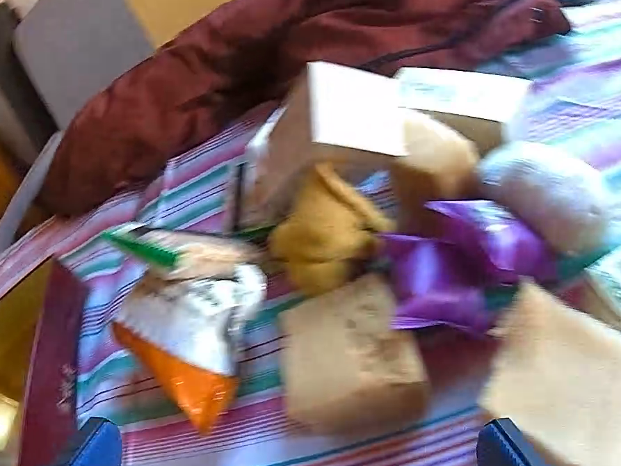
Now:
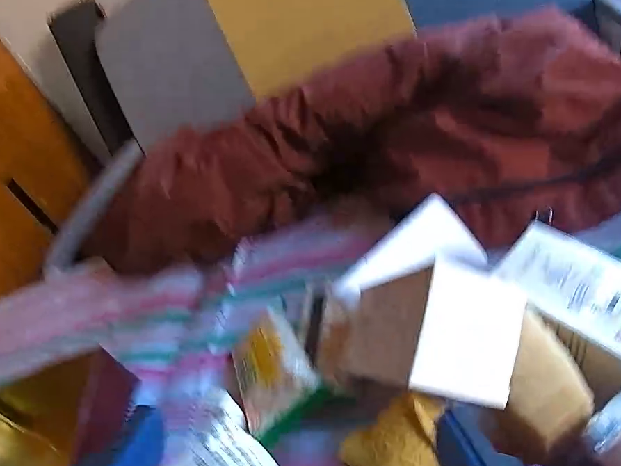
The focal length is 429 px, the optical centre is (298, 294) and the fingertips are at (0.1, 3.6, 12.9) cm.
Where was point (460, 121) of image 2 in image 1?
[341, 18]
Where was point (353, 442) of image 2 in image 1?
[279, 232]
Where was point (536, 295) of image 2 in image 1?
[414, 102]
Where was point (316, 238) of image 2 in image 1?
[234, 135]
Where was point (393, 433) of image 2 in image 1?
[311, 209]
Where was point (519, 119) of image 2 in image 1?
[391, 10]
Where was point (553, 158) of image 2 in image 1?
[426, 33]
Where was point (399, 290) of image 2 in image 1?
[296, 100]
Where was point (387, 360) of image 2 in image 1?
[294, 149]
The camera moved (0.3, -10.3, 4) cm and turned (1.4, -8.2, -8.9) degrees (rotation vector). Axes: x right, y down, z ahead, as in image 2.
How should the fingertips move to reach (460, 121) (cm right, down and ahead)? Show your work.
Match in image 1: (341, 18)
Lens distortion: too large to triangulate
Depth: about 28.3 cm
Right of the camera: about 12.0 cm
Down from the camera: about -12.9 cm
Offset = (right, down, depth) - fingertips = (12.0, -12.9, 28.3) - (0.1, 3.6, 12.9) = (11.9, -16.5, 15.4) cm
Between the fingers? no
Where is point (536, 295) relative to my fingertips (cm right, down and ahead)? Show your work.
Match in image 1: (414, 102)
Lens distortion: too large to triangulate
Depth: about 19.7 cm
Right of the camera: about 12.3 cm
Down from the camera: about 0.1 cm
Offset = (right, down, depth) - fingertips = (12.3, 0.1, 19.7) - (0.1, 3.6, 12.9) = (12.2, -3.5, 6.8) cm
Between the fingers? no
